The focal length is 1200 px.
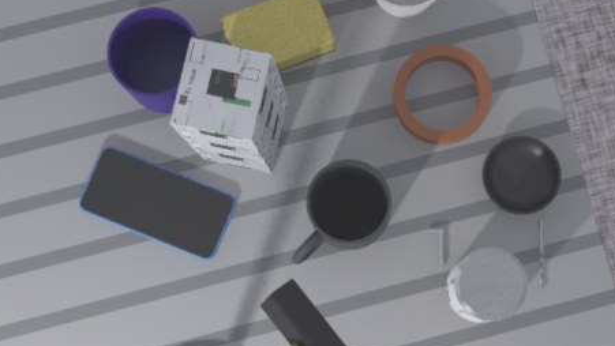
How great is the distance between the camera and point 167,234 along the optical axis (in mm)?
1197

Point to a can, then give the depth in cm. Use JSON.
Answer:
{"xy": [487, 285], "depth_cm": 106.1}

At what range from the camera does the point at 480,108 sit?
3.877 ft

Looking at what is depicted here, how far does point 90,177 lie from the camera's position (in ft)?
3.97

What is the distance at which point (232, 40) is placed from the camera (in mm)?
1190

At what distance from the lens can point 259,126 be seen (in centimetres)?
103.1

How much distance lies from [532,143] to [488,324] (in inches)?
7.30

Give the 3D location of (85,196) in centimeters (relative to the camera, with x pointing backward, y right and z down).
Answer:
(-120.6, -22.0, 2.3)

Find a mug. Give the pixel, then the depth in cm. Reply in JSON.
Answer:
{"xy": [150, 55], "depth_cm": 122.6}

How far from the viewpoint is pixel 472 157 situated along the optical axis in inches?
47.23

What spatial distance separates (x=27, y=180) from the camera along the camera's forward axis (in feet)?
4.00

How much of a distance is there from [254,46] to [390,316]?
299 millimetres

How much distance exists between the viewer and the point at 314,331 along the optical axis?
891 millimetres

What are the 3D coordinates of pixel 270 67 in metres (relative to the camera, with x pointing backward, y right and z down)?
(-1.019, -0.031, -0.090)
